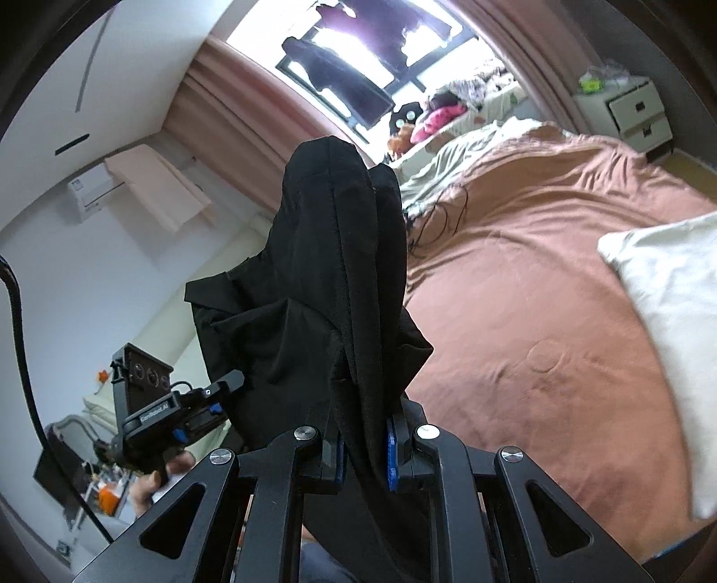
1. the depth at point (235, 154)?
I'd say 1615 millimetres.
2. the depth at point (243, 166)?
I'd say 1671 millimetres.
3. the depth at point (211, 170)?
I'd say 1748 millimetres.
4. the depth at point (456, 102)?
I'd say 1251 millimetres.
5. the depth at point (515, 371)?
I'd say 329 millimetres.
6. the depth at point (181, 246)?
I'd say 1532 millimetres.
